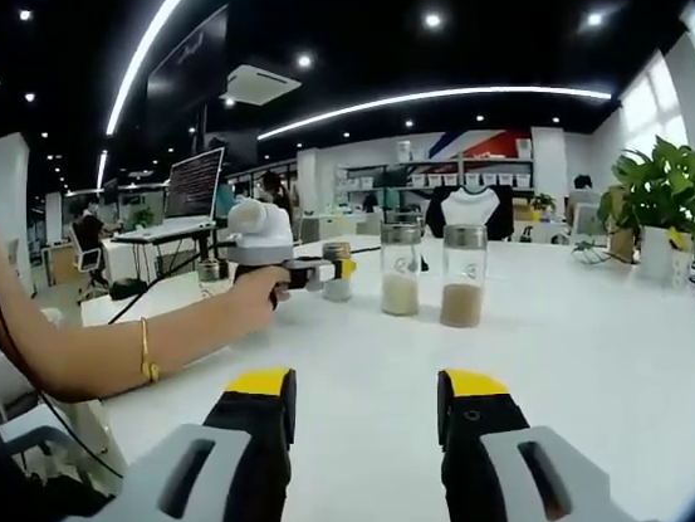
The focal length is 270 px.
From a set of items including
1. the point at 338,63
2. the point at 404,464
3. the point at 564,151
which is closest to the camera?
the point at 404,464

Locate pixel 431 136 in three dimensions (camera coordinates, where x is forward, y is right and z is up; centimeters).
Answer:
(493.9, 173.9, 262.1)

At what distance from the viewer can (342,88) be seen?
3.561 meters

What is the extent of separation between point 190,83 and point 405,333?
0.936 meters

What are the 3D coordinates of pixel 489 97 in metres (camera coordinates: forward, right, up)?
(3.488, 2.430, 2.858)

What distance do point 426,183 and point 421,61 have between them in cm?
266.2

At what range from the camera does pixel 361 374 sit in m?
0.229

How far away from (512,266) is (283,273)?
0.559 meters

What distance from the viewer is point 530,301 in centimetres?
35.0

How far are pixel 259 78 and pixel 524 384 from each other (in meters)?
3.453

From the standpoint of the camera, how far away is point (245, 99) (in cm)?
303.8

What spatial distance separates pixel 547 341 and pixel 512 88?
12.601 feet

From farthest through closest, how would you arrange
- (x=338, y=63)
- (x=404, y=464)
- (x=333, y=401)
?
(x=338, y=63), (x=333, y=401), (x=404, y=464)

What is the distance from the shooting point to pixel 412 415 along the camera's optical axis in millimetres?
169

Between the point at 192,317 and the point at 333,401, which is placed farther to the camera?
the point at 192,317

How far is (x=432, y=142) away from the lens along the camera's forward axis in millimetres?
4948

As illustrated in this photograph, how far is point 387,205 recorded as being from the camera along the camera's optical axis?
13.006 ft

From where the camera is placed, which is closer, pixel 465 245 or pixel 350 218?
pixel 465 245

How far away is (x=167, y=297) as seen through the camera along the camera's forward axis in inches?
17.07

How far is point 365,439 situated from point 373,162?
5.716 meters

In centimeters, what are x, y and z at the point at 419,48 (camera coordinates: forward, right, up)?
(239.7, 82.6, 261.5)

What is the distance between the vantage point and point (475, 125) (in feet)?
14.192

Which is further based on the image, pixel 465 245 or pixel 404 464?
pixel 465 245
